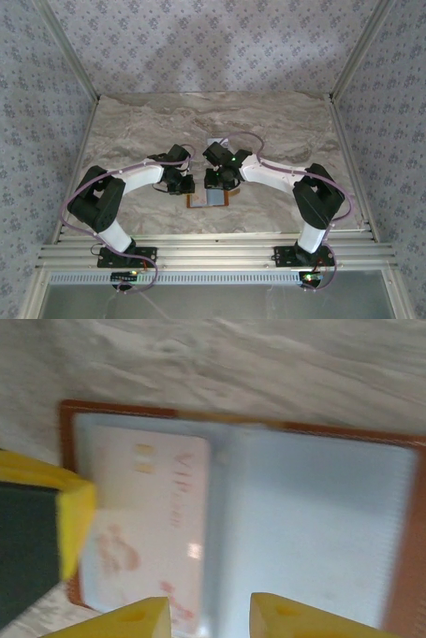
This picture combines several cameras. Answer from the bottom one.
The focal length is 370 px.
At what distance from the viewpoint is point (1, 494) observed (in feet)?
0.353

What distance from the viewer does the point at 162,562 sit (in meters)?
0.169

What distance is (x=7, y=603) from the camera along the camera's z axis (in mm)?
118

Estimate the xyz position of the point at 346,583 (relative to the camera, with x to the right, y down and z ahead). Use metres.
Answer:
(0.051, 0.040, 0.142)

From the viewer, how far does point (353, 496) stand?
132mm

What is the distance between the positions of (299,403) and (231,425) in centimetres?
2.7

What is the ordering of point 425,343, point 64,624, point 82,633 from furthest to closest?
point 64,624, point 425,343, point 82,633

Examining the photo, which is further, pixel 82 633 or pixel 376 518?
pixel 376 518

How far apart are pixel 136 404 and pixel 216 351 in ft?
0.135

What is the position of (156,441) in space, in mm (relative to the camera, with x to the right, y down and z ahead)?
(-24, -15, 153)

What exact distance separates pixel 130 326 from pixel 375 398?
0.096 metres

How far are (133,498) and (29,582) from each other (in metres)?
0.056

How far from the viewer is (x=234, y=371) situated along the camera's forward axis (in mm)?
134

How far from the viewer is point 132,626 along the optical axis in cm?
7.4

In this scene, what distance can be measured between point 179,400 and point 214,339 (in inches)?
1.07

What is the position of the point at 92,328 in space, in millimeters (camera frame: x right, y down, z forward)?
(-50, -62, 149)

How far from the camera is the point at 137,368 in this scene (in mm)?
147

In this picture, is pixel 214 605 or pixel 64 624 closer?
pixel 214 605

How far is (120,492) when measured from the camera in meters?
0.166

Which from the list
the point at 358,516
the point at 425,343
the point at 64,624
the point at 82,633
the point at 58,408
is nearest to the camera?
the point at 82,633

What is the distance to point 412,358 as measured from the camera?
4.50 inches

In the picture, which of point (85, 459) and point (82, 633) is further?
point (85, 459)
